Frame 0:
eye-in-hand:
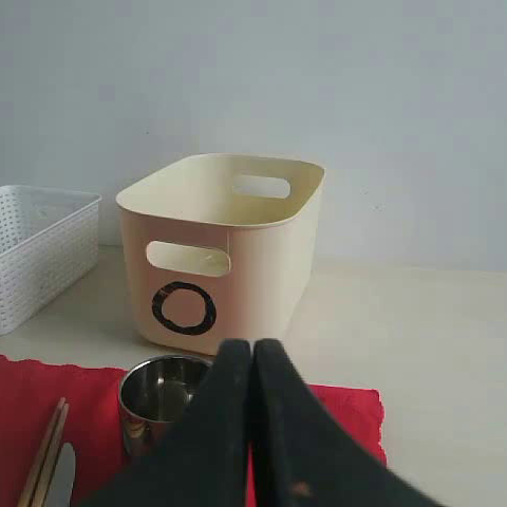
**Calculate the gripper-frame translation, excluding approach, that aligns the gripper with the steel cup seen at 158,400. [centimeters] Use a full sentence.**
Lining up the fingers on the steel cup seen at 158,400 means moving them 6.2 cm to the left and 16.2 cm down.

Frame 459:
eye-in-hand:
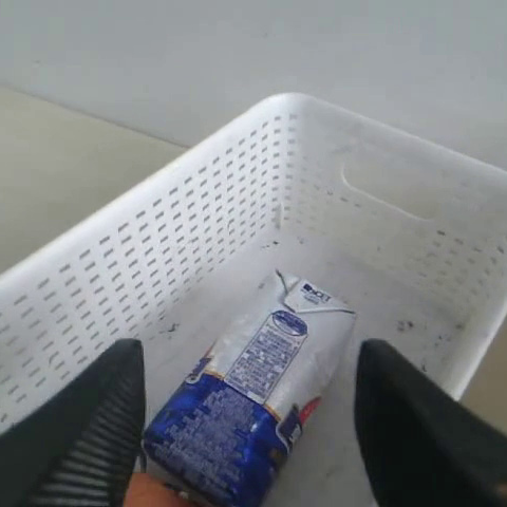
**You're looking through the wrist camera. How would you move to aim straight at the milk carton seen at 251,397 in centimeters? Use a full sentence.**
The horizontal and vertical correction to target the milk carton seen at 251,397 is 0.0 cm to the left and 5.2 cm down.

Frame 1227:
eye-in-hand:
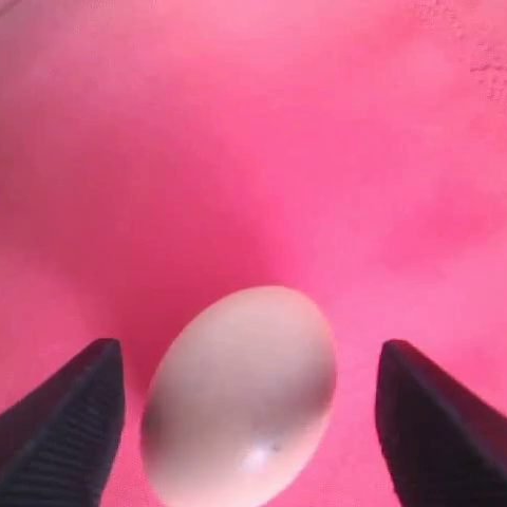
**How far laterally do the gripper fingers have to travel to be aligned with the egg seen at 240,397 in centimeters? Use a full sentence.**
I need to move sideways to line up with the egg seen at 240,397, and the move is 0.3 cm to the left.

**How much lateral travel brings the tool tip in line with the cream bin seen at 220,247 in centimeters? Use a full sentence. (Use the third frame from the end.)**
The side offset from the fingertips to the cream bin seen at 220,247 works out to 2.2 cm to the left.

